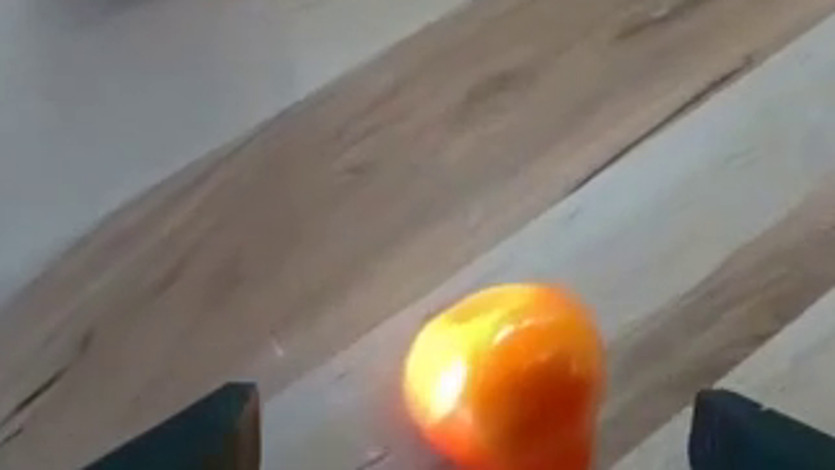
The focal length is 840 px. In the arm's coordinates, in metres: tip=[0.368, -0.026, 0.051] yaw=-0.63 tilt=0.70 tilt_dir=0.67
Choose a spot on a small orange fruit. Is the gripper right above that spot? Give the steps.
Small orange fruit: pixel (506, 377)
Spot straight below the gripper: (406, 463)
Error right in the image ≈ 0.010 m
Error up in the image ≈ 0.011 m
Image right, in the arm's axes = (cos(yaw), sin(yaw)) = (cos(-0.63), sin(-0.63)) = (0.808, -0.589)
Image up, in the arm's axes = (-sin(yaw), cos(yaw)) = (0.589, 0.808)
Move = error right × image right + error up × image up = 0.010 × (0.808, -0.589) + 0.011 × (0.589, 0.808) = (0.015, 0.003) m
Goal = tip + move = (0.368, -0.026) + (0.015, 0.003) = (0.383, -0.023) m
Distance to move = √(0.015² + 0.003²) = 0.015 m
Lined up (within 0.02 m)? 0.015 < 0.02, so yes
